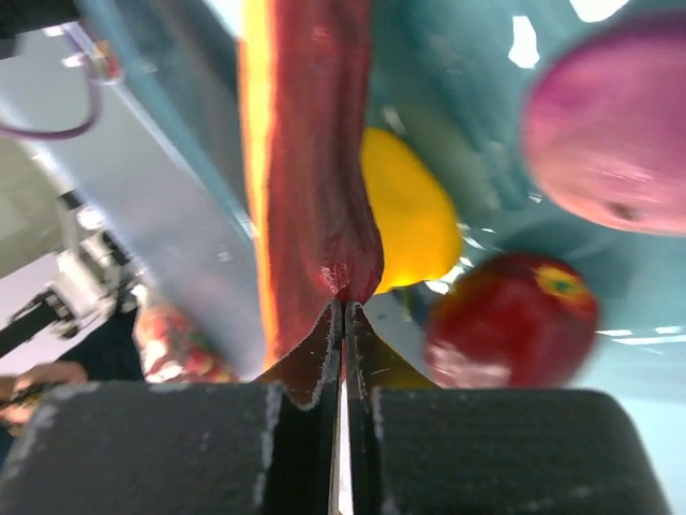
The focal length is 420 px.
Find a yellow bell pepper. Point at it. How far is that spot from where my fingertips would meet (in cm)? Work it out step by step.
Where the fingertips would meet: pixel (342, 304), depth ≈ 14.9 cm
Yellow bell pepper: pixel (415, 215), depth ≈ 21.3 cm
Forward = object depth - fingertip depth = 21.3 - 14.9 = 6.4 cm
Right of the fingertips ≈ 3.6 cm
Down from the fingertips ≈ -3.8 cm
Total distance = √(forward² + right² + down²) = √(6.4² + 3.6² + (-3.8)²) = 8.3 cm
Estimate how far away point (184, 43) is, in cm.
29.3
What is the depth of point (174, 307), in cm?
67.5
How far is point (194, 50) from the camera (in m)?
0.291
